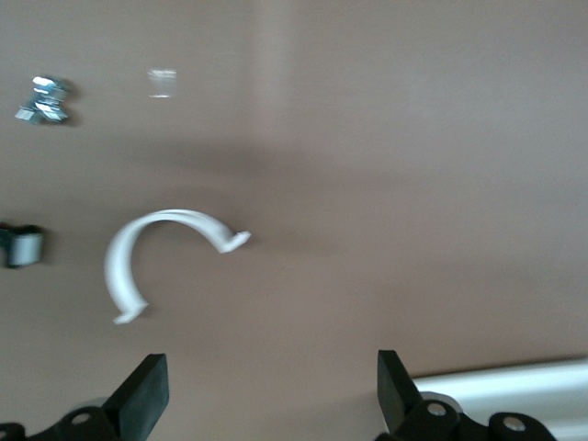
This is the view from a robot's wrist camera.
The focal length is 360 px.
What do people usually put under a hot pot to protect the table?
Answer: A trivet
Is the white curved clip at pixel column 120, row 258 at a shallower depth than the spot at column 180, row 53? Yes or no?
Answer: no
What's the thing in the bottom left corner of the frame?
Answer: It's a black gripper finger with a screw or bolt in it.
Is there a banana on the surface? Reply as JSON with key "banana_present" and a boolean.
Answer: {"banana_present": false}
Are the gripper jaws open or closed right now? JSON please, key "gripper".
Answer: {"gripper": "open"}
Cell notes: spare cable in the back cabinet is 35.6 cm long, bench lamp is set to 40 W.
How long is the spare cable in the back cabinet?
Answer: The spare cable is 35.6 cm long.
